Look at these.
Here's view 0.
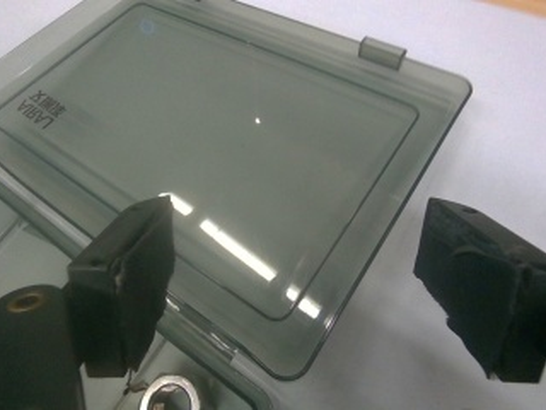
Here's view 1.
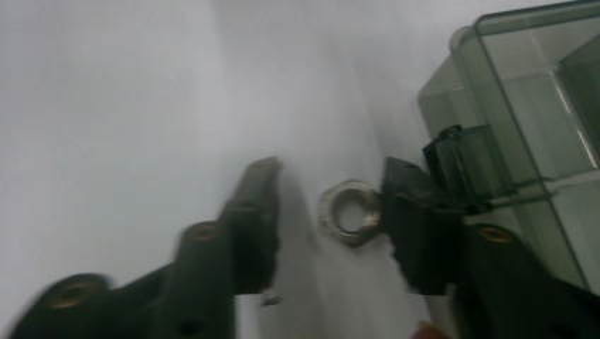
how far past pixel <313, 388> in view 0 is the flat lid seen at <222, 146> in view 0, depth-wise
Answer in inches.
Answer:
1.8 inches
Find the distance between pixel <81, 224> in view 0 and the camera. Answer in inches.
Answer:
6.4 inches
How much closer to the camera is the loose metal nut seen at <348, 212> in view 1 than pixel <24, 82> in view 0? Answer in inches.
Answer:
4.4 inches
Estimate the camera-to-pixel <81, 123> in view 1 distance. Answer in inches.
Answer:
4.6 inches
